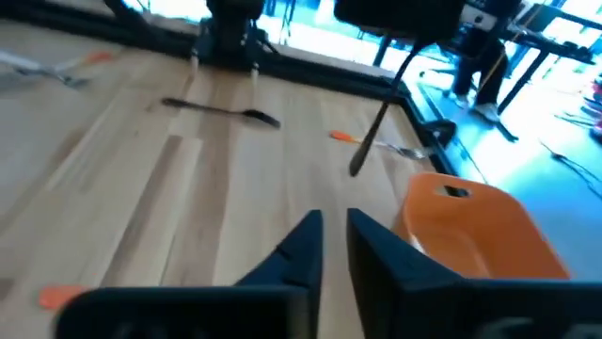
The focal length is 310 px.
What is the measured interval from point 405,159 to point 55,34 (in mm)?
618

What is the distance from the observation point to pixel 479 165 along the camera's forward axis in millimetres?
2300

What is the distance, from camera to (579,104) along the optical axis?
3.517 meters

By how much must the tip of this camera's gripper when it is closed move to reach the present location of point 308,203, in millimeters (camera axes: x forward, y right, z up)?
(268, -8, -23)

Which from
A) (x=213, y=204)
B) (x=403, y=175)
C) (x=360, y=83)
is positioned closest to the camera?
(x=213, y=204)

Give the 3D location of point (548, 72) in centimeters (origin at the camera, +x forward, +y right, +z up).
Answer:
(343.3, 274.6, 110.7)

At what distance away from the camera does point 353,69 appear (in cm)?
68.1

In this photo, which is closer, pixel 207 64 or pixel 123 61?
pixel 123 61

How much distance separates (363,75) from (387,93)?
75mm

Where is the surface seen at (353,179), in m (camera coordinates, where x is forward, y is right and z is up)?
(0.433, 0.066, -0.014)

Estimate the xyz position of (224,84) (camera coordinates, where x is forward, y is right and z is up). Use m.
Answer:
(0.529, -0.143, 0.148)

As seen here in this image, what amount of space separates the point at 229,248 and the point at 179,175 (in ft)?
0.370

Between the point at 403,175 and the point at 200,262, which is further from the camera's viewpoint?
the point at 403,175

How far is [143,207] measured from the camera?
12.27 inches

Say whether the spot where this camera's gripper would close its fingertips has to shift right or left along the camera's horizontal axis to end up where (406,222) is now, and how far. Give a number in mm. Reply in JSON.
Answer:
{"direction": "right", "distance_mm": 95}

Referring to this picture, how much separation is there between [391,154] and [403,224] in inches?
7.74

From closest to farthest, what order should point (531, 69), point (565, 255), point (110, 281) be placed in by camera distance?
point (110, 281) → point (565, 255) → point (531, 69)

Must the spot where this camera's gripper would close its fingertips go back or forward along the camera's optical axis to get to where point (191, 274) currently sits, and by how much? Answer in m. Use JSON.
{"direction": "forward", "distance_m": 0.167}

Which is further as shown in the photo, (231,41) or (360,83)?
(360,83)

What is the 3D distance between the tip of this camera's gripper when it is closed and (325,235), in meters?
0.246

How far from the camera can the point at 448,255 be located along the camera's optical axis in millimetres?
368

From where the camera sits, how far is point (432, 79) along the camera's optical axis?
10.771 ft

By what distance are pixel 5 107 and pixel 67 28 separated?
0.757 ft

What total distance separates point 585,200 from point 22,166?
313.0cm

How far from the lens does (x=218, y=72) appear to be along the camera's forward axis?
21.80 inches

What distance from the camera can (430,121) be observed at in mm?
563

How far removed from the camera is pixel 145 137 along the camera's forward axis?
38.6cm
